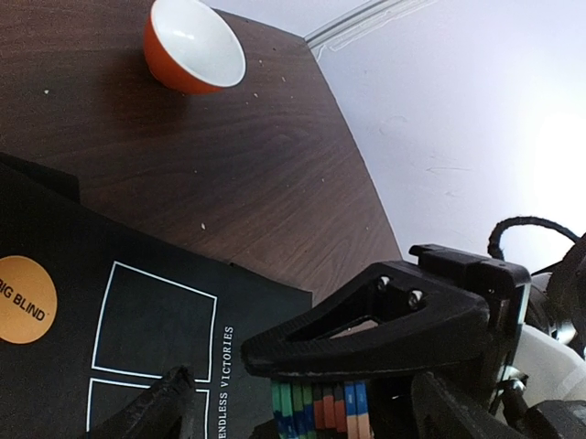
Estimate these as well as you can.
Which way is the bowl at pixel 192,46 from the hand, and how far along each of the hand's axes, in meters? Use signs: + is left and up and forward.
[+0.121, +0.147, +0.265]
